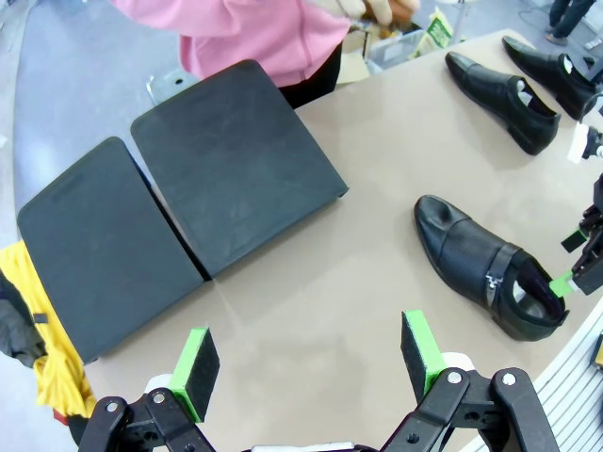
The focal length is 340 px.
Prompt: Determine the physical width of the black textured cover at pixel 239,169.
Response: Around 21.1 centimeters

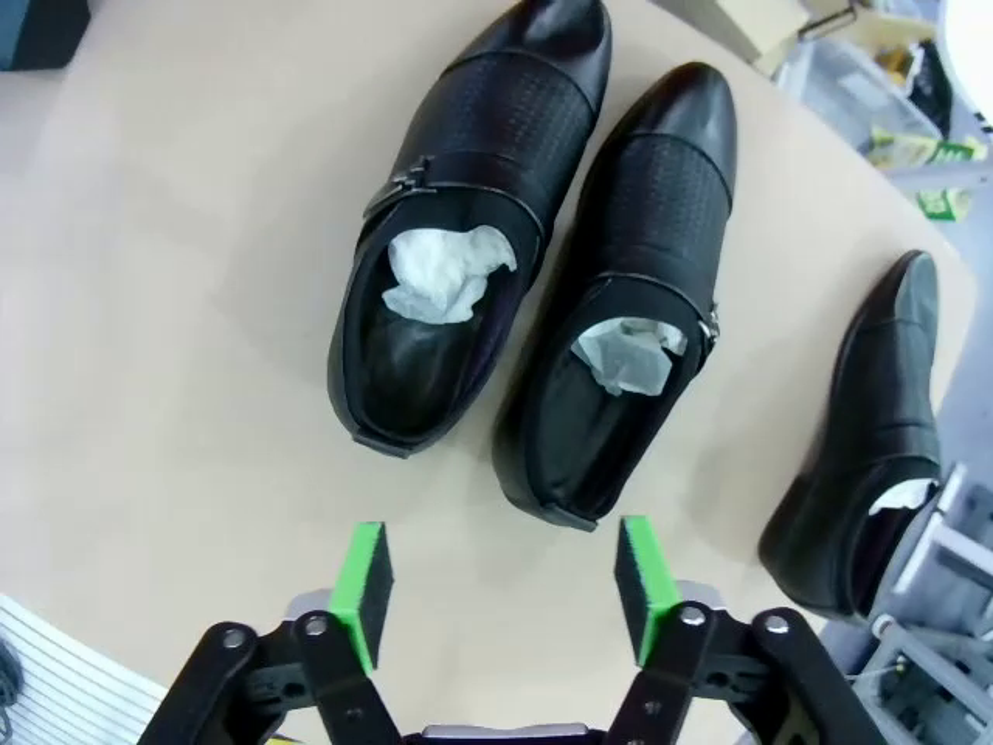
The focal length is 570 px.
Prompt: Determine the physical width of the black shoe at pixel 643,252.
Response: Around 8.1 centimeters

